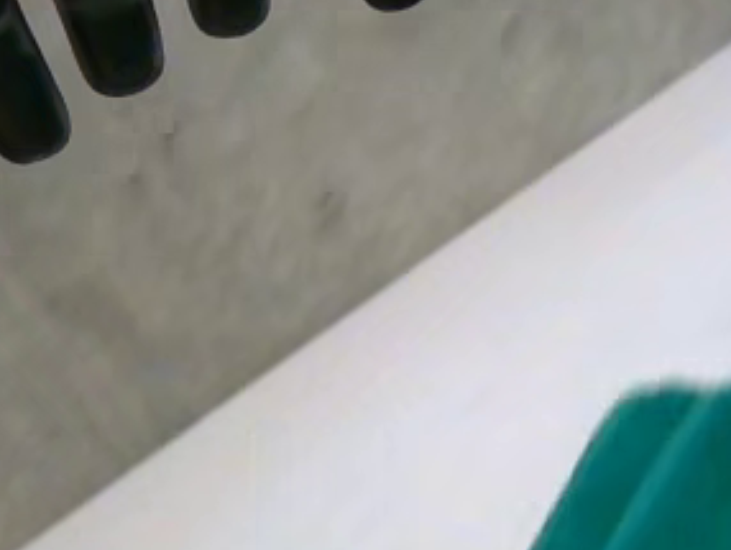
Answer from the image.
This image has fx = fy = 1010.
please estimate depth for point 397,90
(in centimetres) 75.3 centimetres.
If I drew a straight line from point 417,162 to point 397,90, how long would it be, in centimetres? 5.4 centimetres.
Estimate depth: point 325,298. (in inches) 28.7 inches.
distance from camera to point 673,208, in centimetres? 58.3 centimetres.
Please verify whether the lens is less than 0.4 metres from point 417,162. No.
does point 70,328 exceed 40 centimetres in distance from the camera Yes.
